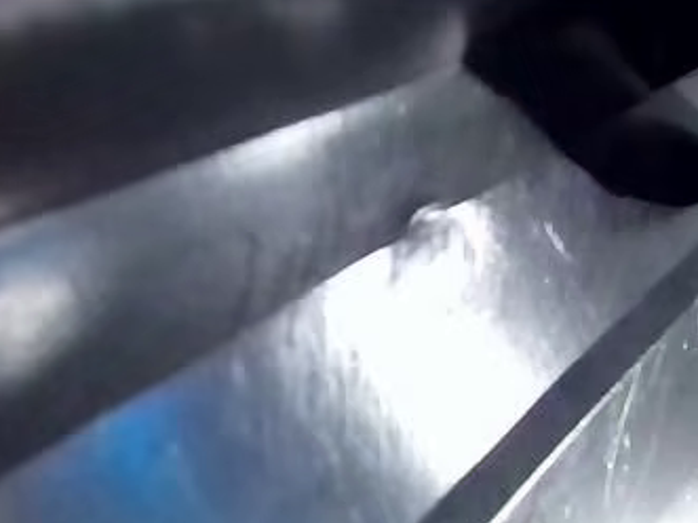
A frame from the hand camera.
The photo places the spot at column 405, row 45 at a depth of 3 inches.
Relative to the camera, the spot at column 667, row 403 sits at a depth of 4 inches.
The photo places the spot at column 561, row 64 at a depth of 3 inches.
Going straight from the spot at column 597, row 408 to the spot at column 5, row 441 covers 3 inches.
Of the spot at column 165, row 203 and the spot at column 597, row 408, the one sitting further away is the spot at column 597, row 408.
The estimated depth of the spot at column 5, row 441 from the camera is 2 inches.
Between the spot at column 165, row 203 and the spot at column 207, row 458, the distance is 1 inch.
